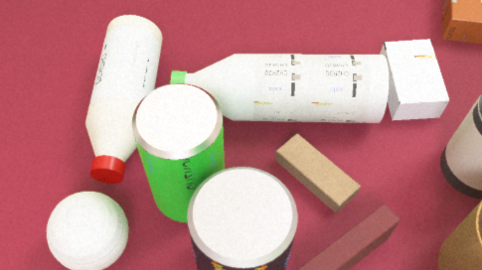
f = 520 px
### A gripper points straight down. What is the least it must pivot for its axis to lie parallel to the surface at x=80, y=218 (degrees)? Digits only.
84

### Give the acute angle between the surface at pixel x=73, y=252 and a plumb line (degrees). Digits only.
37

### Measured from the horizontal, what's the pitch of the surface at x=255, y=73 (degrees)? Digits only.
14

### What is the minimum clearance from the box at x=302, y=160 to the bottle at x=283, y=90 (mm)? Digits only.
12

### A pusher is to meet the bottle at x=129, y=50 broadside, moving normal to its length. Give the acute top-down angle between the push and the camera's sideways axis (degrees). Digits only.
2

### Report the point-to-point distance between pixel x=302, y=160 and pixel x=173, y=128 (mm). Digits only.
150

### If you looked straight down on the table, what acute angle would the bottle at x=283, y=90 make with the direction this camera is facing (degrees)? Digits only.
89

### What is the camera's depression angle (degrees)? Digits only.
58

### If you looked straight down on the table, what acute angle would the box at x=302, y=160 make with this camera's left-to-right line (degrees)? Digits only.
46

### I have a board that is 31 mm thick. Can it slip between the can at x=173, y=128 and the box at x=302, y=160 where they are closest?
yes

